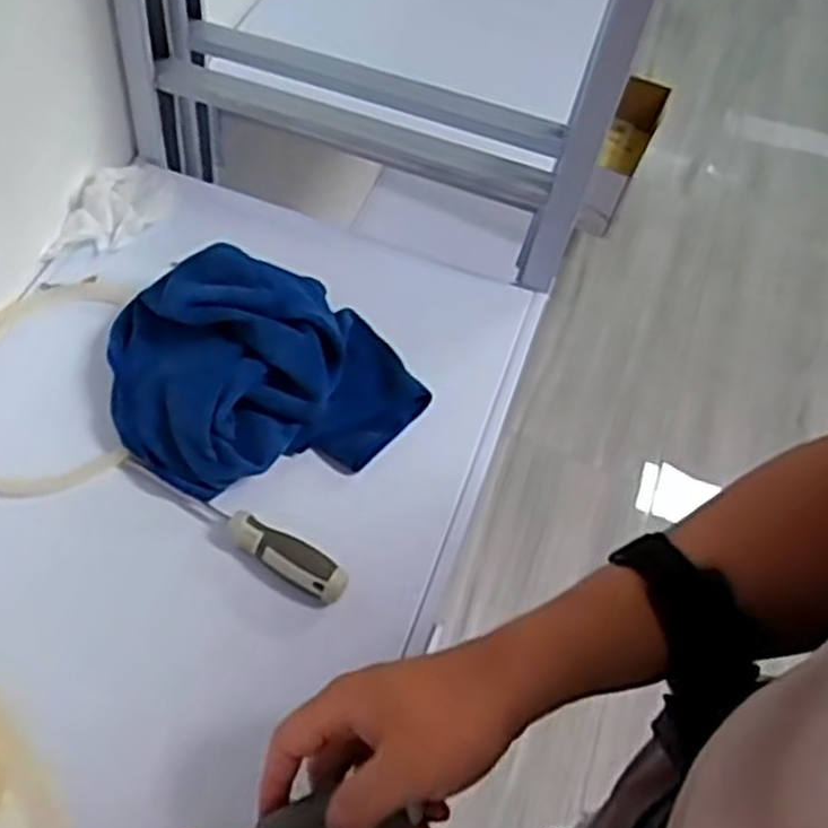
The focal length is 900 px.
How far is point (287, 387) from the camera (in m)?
0.621
